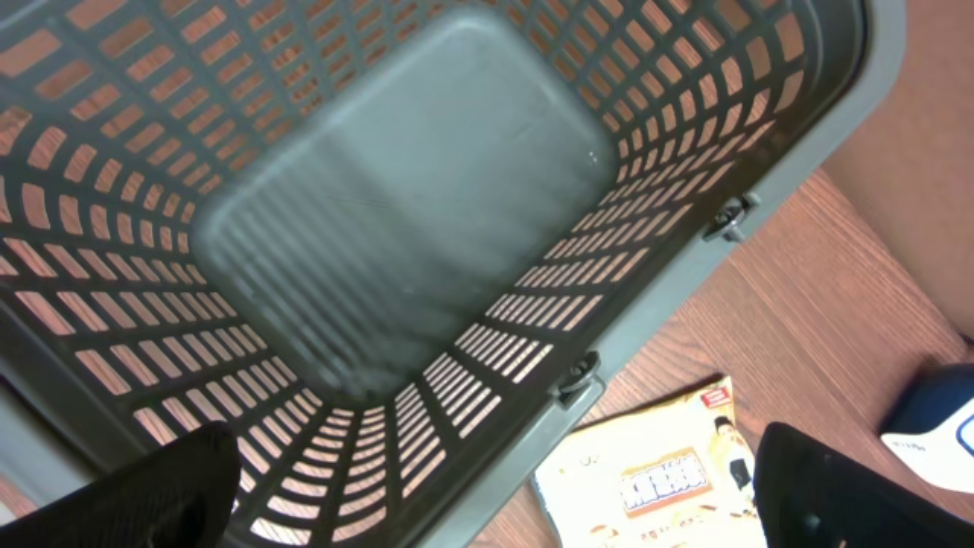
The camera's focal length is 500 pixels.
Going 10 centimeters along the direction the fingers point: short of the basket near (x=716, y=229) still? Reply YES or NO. YES
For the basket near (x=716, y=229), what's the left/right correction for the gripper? right 10.1 centimeters
